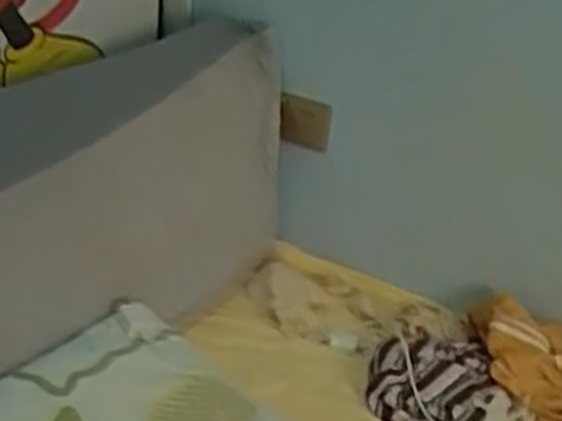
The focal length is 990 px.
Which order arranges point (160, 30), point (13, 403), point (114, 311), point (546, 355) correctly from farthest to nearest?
point (160, 30)
point (546, 355)
point (114, 311)
point (13, 403)

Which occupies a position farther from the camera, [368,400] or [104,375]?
[368,400]

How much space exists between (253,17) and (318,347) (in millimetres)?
554

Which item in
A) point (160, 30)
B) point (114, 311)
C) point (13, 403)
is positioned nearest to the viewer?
point (13, 403)

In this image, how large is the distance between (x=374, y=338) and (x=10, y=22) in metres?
0.744

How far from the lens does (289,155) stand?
1803 mm

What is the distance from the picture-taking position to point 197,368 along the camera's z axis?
1.419 meters

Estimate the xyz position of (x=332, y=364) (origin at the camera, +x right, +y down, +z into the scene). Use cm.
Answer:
(8.2, 24.5, 157.4)

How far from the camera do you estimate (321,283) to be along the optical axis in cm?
172.3

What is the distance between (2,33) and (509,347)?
91.3 centimetres

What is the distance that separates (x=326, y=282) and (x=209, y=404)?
426 mm

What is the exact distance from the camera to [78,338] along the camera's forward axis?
4.544 feet

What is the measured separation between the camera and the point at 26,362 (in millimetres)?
1341

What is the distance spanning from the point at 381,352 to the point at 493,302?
0.246m

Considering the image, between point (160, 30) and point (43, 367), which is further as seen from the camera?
point (160, 30)

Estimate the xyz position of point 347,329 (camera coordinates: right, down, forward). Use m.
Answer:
(0.108, 0.196, 1.631)

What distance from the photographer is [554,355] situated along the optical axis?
156.4 cm

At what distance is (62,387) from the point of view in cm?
130.9

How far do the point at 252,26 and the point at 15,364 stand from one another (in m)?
0.711

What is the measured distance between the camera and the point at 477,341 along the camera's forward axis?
1.657 meters

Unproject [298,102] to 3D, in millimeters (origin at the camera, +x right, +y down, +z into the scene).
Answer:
(30, -190, 1749)

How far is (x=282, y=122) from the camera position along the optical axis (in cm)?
176.8

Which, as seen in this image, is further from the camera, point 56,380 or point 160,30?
point 160,30
